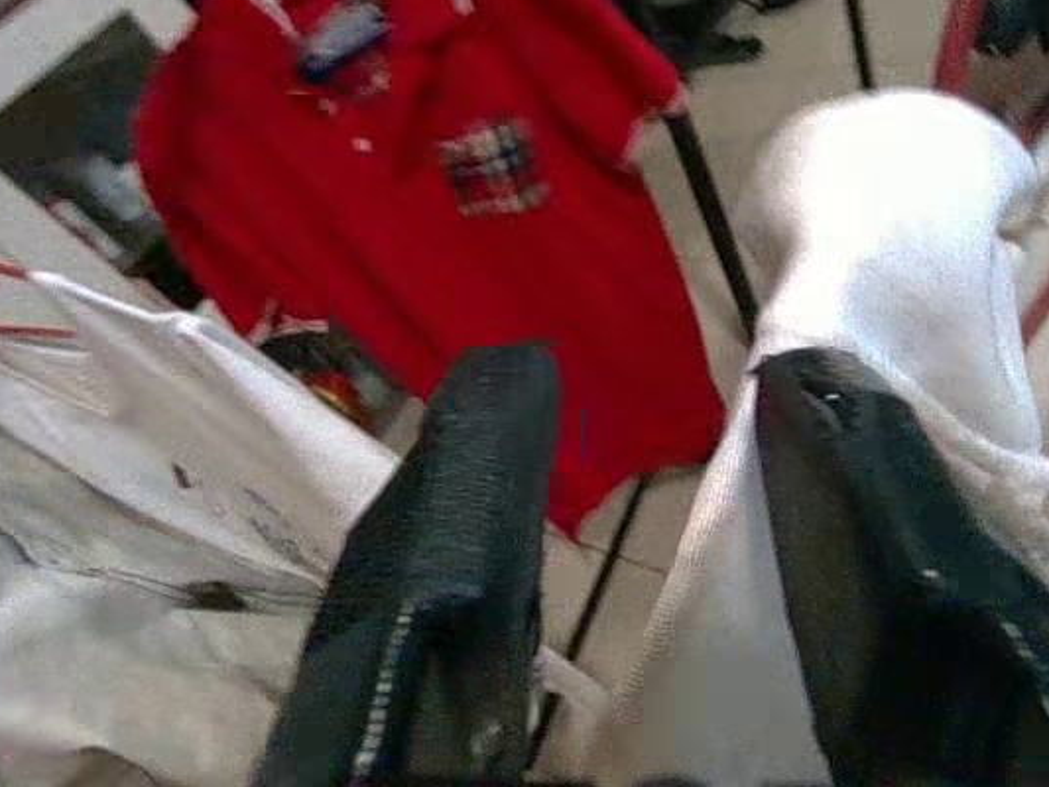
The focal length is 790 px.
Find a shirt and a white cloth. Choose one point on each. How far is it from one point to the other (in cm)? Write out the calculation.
Shirt: at (443, 201), depth ~ 70.9 cm
White cloth: at (132, 471), depth ~ 55.3 cm
Difference across the image ~ 28.6 cm
Depth difference = 70.9 - 55.3 = 15.6 cm
Total distance = sqrt(difference across the image**2 + depth difference**2) = sqrt(28.6**2 + 15.6**2) = 32.6 cm
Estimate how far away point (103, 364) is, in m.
0.446
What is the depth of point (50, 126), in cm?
90.2
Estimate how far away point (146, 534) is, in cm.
53.1
